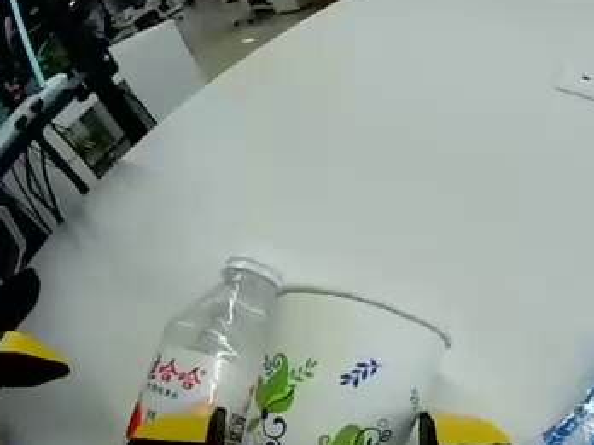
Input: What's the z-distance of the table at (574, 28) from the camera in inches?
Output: ~12.4 inches
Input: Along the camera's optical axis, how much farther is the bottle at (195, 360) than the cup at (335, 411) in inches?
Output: ~1.3 inches
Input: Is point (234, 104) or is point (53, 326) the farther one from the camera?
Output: point (234, 104)
